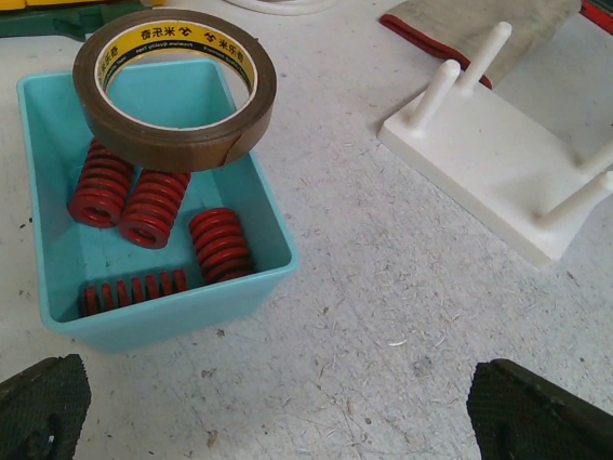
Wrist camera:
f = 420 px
Input: Need depth of the teal bin at (181,94) from the camera. No need to be exact. Say it as you would aloud.
Output: Twenty-six centimetres
Input: How far should the jaws open to grab the brown tape roll at (173,149)? No need to be exact. Say it as you would aloud.
Output: Ten centimetres
Input: What is the distance between the camera and the brown tape roll at (173,149)? No need to be exact. Say it as you would aloud.
Output: Nineteen centimetres
